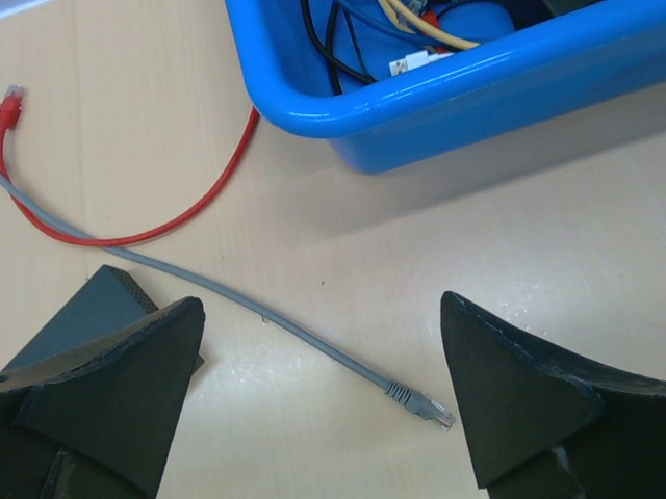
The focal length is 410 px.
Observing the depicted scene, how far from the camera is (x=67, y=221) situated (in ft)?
1.115

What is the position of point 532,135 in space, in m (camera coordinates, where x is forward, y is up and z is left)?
(0.286, 0.082, -0.138)

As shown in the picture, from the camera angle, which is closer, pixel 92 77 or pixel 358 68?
pixel 358 68

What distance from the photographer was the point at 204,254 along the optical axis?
0.309m

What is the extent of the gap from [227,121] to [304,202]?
0.101 metres

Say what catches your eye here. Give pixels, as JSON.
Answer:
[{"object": "red cable", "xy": [187, 213]}, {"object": "bin", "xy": [437, 104]}, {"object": "grey cable", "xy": [260, 307]}]

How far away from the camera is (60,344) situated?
0.932 ft

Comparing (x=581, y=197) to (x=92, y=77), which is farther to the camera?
(x=92, y=77)

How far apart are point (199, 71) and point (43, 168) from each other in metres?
0.163

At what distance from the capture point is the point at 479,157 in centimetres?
28.9

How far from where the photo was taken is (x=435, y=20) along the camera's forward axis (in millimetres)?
307

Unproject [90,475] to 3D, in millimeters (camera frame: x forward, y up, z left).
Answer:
(81, -44, 49)

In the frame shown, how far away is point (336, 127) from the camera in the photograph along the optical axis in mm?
176

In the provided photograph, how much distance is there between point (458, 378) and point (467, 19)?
29.2 cm

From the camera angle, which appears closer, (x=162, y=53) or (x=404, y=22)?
(x=404, y=22)

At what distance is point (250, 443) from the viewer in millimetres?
269

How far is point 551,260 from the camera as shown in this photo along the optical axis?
0.263 metres

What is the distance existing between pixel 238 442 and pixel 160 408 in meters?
0.179
